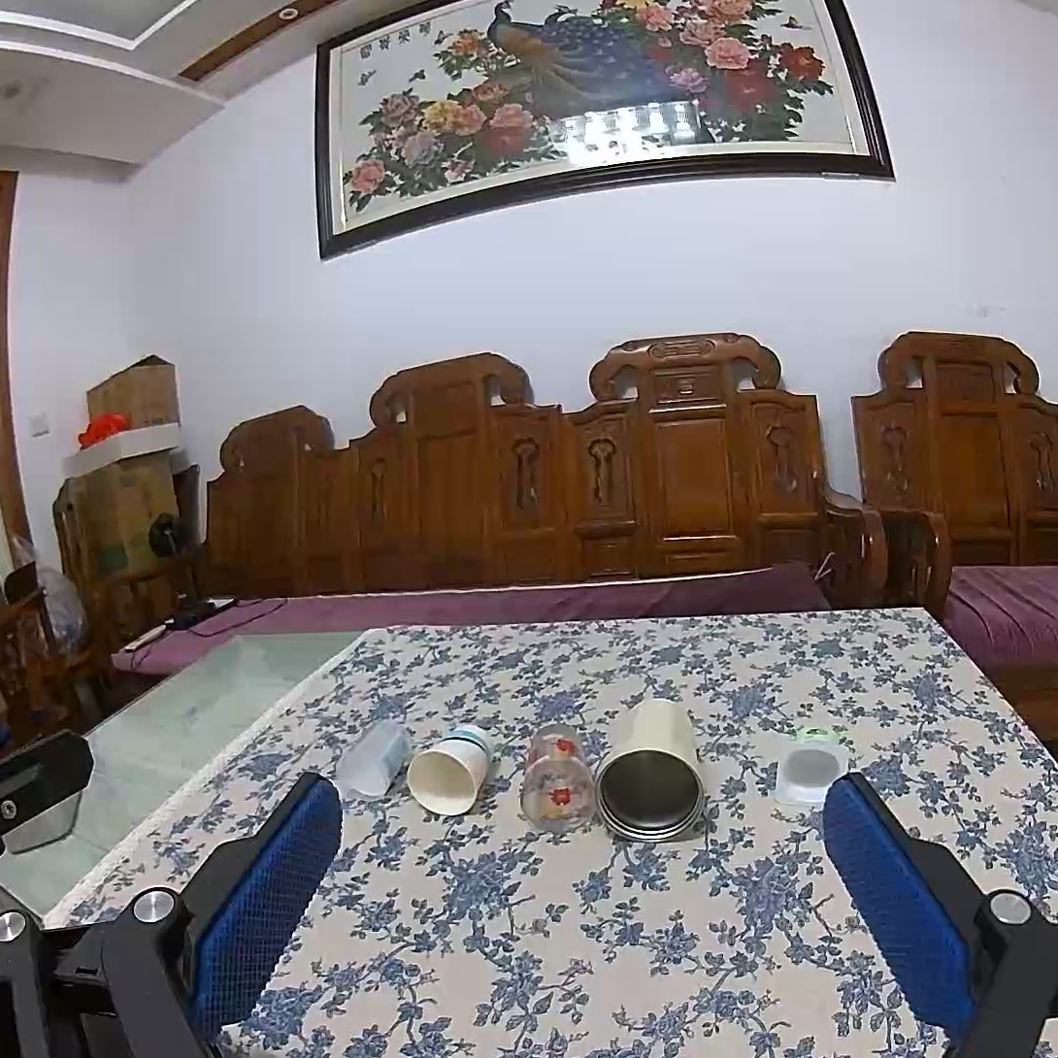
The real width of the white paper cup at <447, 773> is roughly 7 centimetres.
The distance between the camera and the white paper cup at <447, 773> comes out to 54 centimetres.
